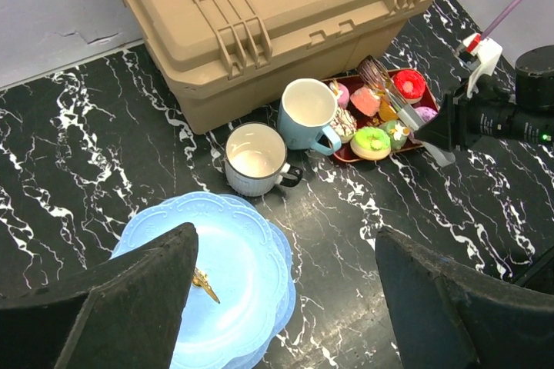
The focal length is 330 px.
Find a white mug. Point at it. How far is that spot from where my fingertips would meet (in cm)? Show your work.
Where the fingertips would meet: at (284, 227), depth ≈ 14.9 cm
White mug: at (256, 165), depth ≈ 46.3 cm
Forward = object depth − fingertip depth = 46.3 − 14.9 = 31.4 cm
Right of the fingertips ≈ -4.4 cm
Down from the fingertips ≈ -4.8 cm
Straight-line distance = √(forward² + right² + down²) = √(31.4² + (-4.4)² + (-4.8)²) = 32.1 cm
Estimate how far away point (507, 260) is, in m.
0.59
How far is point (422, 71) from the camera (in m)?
0.69
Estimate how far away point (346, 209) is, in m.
0.57
